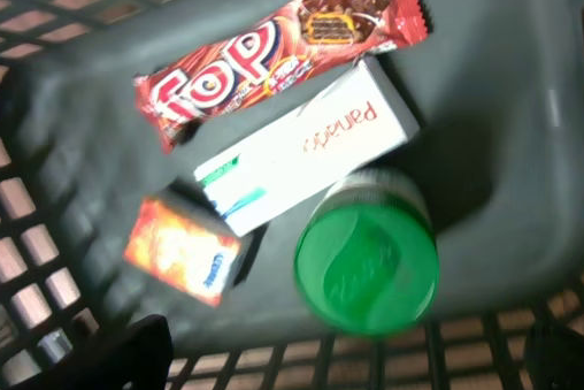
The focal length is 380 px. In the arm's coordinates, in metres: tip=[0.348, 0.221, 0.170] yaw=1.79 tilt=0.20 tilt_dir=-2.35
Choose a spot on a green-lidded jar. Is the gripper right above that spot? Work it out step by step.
Green-lidded jar: at (367, 264)
Spot straight below the gripper: (360, 237)
Gap right in the picture ~ 0.002 m
Gap up in the picture ~ -0.012 m
Picture right, in the arm's axes = (cos(yaw), sin(yaw)) = (cos(1.79), sin(1.79)) = (-0.217, 0.976)
Picture up, in the arm's axes = (-sin(yaw), cos(yaw)) = (-0.976, -0.217)
Move = gap right * picture right + gap up * picture up = 0.002 * (-0.217, 0.976) + (-0.012) * (-0.976, -0.217) = (0.011, 0.005) m
Goal = tip + move = (0.348, 0.221) + (0.011, 0.005) = (0.359, 0.226) m
Length of the move = sqrt(0.011**2 + 0.005**2) = 0.012 m
Lined up (within 0.02 m)? 0.012 < 0.02, so yes
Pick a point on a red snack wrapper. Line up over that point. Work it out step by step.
Red snack wrapper: at (323, 30)
Spot straight below the gripper: (360, 237)
Gap right in the picture ~ -0.027 m
Gap up in the picture ~ 0.092 m
Picture right, in the arm's axes = (cos(yaw), sin(yaw)) = (cos(1.79), sin(1.79)) = (-0.217, 0.976)
Picture up, in the arm's axes = (-sin(yaw), cos(yaw)) = (-0.976, -0.217)
Move = gap right * picture right + gap up * picture up = -0.027 * (-0.217, 0.976) + 0.092 * (-0.976, -0.217) = (-0.084, -0.046) m
Goal = tip + move = (0.348, 0.221) + (-0.084, -0.046) = (0.264, 0.175) m
Length of the move = sqrt((-0.084)**2 + (-0.046)**2) = 0.096 m
Lined up before moving (within 0.02 m)? 0.096 >= 0.02, so no
